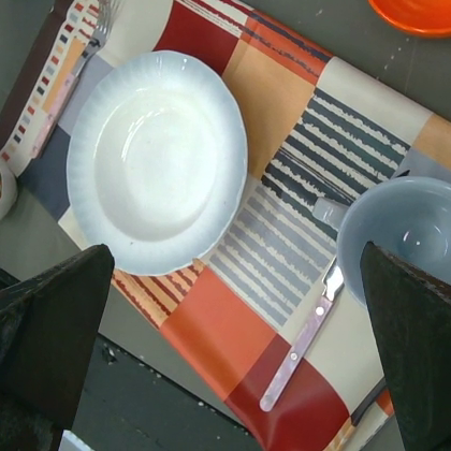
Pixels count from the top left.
knife pixel	x=306, y=338
